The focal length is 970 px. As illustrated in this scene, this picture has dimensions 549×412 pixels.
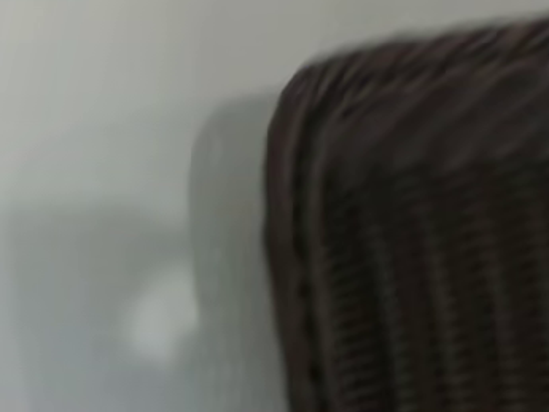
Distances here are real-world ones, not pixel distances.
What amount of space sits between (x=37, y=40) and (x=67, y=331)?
108 millimetres

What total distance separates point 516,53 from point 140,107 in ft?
0.462

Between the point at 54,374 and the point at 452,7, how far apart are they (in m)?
0.211

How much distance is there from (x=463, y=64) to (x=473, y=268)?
0.370 feet

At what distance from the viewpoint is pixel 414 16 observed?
39.6 cm

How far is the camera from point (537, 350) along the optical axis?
1.264 feet

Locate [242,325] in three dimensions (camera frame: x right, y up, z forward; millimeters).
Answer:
(-12, -46, 372)

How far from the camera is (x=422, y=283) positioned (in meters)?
0.377

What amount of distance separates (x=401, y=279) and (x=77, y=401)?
0.431 ft

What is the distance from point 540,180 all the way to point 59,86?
0.187m

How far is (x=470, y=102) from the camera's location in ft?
1.069

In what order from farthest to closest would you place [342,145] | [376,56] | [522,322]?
[522,322] > [342,145] > [376,56]

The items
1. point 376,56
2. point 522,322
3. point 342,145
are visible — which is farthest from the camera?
point 522,322

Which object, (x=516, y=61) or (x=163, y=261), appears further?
(x=163, y=261)

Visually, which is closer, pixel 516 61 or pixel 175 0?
pixel 516 61

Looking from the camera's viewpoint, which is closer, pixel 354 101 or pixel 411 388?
pixel 354 101

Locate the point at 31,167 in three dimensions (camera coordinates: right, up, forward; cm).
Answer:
(-9.0, 1.4, 35.8)

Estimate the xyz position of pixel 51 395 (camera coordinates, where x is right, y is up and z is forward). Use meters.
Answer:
(-0.083, -0.070, 0.353)

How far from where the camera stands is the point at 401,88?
29.1cm

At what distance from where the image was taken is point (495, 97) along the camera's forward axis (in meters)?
0.324

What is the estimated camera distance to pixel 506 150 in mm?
381

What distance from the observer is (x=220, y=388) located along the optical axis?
1.207ft

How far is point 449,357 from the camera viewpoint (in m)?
0.377
